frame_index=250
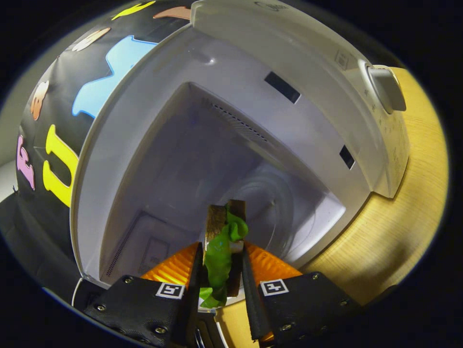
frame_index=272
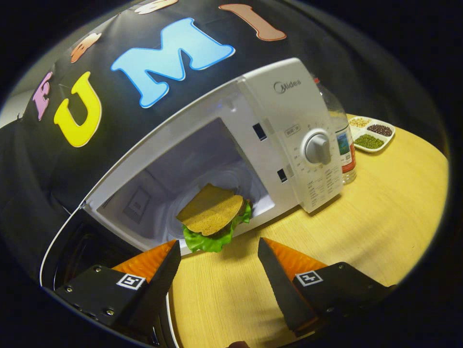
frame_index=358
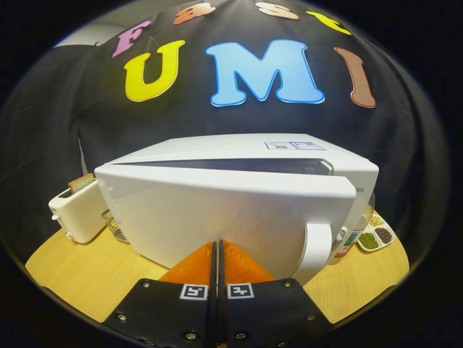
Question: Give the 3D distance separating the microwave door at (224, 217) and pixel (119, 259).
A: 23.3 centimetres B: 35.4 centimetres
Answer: B

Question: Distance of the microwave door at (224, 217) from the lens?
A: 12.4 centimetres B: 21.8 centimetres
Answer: A

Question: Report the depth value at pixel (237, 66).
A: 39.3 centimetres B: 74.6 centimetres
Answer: A

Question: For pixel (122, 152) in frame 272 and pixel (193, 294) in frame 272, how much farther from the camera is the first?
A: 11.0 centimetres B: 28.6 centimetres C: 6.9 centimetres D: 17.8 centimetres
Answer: B

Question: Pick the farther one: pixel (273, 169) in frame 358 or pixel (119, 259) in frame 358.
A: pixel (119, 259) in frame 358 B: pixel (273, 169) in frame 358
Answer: A

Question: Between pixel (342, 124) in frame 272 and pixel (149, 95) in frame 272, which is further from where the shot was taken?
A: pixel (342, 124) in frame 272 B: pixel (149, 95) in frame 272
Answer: B

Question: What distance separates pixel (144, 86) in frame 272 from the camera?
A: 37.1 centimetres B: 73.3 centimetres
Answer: A

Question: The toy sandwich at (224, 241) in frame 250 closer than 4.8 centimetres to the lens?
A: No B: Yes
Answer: A

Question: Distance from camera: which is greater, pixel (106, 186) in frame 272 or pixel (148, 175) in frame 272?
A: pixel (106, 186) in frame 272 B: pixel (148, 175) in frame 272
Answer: B

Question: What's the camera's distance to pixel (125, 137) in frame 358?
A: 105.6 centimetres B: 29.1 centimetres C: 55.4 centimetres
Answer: C

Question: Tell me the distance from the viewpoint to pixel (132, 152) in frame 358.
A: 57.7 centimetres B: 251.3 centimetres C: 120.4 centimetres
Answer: A

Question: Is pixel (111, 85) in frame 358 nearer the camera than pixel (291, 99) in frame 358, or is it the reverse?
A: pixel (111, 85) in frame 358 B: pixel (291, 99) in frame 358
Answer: B

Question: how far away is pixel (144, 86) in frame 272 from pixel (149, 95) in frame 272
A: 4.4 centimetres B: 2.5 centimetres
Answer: A

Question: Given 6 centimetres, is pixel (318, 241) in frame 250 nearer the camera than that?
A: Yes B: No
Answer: B

